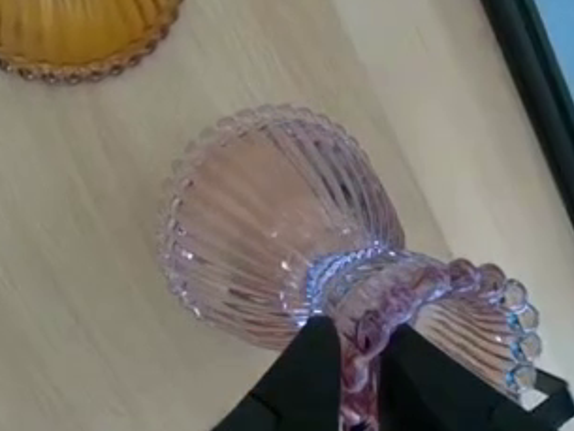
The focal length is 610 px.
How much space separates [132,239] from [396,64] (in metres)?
0.23

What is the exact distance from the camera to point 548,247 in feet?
1.30

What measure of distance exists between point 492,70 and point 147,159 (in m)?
0.27

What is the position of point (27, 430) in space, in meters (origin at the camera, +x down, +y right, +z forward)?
(0.062, -0.075, 0.176)

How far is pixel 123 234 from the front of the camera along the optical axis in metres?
0.18

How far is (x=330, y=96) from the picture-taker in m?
0.20

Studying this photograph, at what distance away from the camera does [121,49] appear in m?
0.17

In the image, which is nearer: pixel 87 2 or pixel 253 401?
pixel 253 401

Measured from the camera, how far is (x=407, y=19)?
1.174 feet

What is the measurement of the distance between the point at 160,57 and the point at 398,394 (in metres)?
0.13

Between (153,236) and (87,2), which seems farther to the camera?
(153,236)

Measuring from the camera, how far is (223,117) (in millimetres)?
186

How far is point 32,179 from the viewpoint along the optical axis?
17.3cm

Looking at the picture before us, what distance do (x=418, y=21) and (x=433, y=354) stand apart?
0.31m

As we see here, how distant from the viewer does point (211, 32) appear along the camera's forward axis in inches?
7.24

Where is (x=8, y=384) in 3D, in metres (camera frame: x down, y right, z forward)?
(0.048, -0.079, 0.174)

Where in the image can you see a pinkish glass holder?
(277, 228)

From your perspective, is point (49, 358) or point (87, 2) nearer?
point (87, 2)
